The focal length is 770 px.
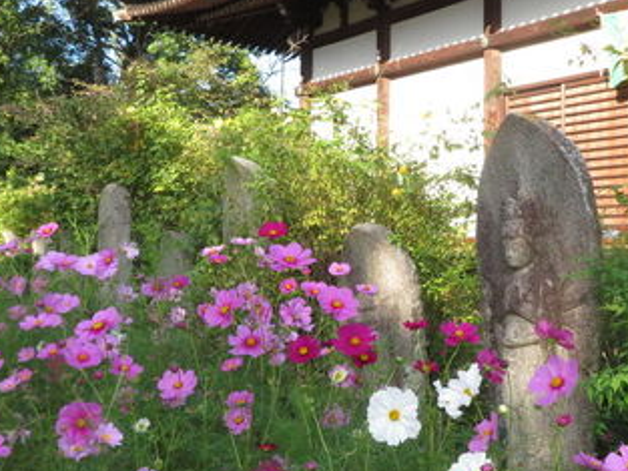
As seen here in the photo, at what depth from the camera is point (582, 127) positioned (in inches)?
236

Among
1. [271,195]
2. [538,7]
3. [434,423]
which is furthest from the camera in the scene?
[538,7]

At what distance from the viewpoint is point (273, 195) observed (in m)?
4.11

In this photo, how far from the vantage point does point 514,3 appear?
6465mm

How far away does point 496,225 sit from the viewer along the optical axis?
2454mm

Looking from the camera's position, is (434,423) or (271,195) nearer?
(434,423)

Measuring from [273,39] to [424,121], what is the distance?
3880mm

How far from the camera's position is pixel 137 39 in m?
20.4

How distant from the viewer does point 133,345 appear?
7.48ft

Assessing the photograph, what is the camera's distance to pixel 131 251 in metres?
2.45

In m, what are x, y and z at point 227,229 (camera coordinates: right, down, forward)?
(-0.46, -0.04, 4.25)

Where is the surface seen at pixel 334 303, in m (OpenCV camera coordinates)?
(0.04, 0.13, 1.51)

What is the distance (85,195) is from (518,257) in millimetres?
5148

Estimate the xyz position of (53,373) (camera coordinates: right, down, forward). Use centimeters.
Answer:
(-59, 31, 184)

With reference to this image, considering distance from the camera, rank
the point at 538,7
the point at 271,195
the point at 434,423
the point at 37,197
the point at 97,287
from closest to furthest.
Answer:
1. the point at 434,423
2. the point at 97,287
3. the point at 271,195
4. the point at 538,7
5. the point at 37,197

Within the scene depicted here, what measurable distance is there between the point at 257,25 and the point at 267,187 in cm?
646

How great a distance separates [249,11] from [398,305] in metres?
7.09

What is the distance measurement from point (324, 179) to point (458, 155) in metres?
2.83

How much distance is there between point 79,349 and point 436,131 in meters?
5.82

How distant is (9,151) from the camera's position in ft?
51.4

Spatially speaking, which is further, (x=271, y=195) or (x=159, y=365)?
(x=271, y=195)

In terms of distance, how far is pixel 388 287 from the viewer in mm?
2729
